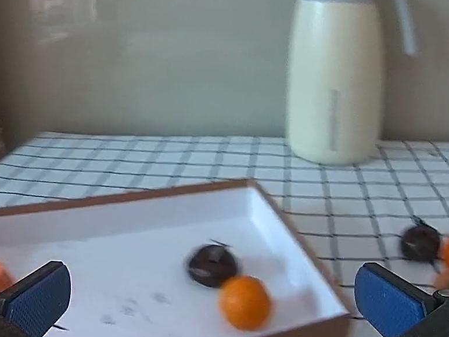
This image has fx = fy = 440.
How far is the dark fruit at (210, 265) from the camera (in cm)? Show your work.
Actual size ≈ 3.9 cm
Edge pixels: (192, 279), (230, 252)
Size in pixels = √((230 - 192)² + (279 - 252)²) = 47 px
Distance from the camera = focal length × actual size / size in pixels = 440 × 3.9 / 47 = 36.5 cm
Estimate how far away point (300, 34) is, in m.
0.541
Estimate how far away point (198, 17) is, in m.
0.644
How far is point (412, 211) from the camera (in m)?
0.451
